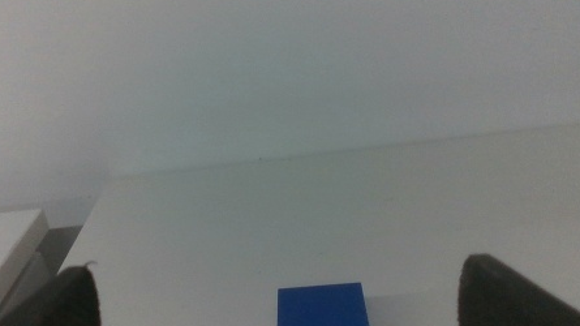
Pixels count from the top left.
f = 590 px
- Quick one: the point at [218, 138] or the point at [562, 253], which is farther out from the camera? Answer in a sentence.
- In terms of distance to the camera, between the point at [562, 253] and the point at [218, 138] the larger belongs to the point at [218, 138].
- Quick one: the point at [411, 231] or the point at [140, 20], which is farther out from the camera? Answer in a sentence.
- In terms of distance to the camera, between the point at [140, 20] and the point at [411, 231] the larger belongs to the point at [140, 20].
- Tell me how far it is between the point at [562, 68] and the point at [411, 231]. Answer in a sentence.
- Going straight from the point at [562, 68] to the point at [411, 231] covers 10.3 inches.
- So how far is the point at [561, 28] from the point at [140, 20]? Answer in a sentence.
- The distance from the point at [561, 28] to the point at [140, 20] is 16.3 inches.
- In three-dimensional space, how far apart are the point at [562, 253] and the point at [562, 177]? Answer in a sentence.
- The 3D distance between the point at [562, 253] and the point at [562, 177] comes to 4.8 inches.
